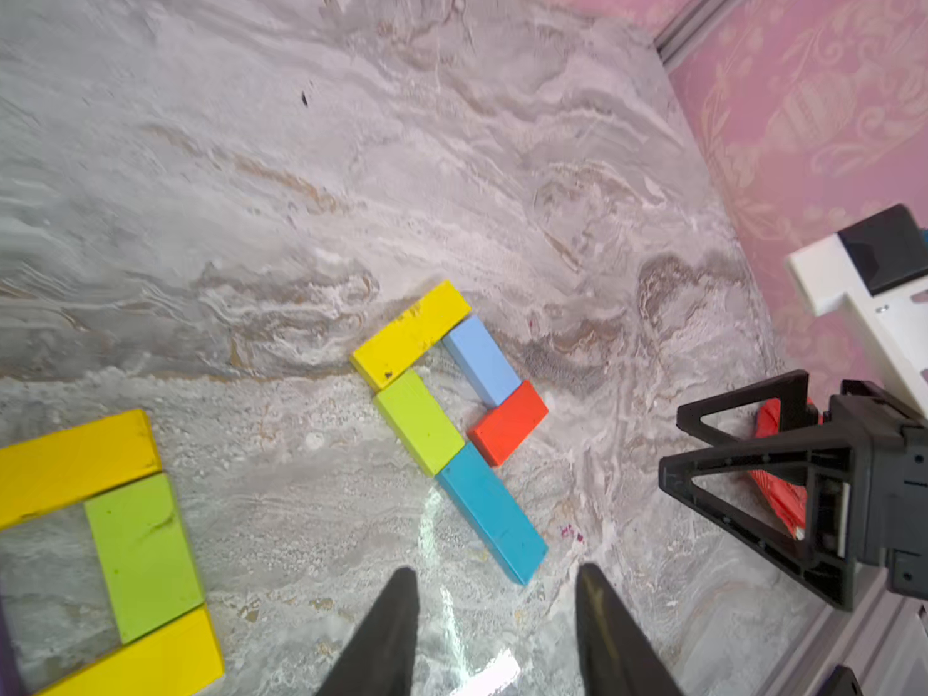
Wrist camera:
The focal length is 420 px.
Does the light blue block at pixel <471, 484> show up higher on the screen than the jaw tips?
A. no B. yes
B.
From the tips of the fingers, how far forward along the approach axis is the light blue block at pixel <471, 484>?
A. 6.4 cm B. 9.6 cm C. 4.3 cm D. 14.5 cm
D.
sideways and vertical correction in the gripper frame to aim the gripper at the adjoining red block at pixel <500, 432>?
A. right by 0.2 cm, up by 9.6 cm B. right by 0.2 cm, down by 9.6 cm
B.
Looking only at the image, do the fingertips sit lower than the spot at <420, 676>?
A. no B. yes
A.
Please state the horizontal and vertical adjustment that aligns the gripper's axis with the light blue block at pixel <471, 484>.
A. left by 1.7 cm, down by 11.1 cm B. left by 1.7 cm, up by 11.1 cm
A.
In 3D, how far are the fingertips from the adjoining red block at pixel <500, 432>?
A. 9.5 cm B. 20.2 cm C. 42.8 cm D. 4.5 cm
B.
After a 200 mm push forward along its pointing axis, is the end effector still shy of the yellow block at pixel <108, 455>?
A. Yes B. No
B.
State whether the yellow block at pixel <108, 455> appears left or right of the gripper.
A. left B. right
A.
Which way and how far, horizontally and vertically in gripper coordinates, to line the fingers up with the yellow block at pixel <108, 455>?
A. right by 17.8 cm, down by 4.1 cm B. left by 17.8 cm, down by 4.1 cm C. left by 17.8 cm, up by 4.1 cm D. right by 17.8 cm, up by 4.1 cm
B.
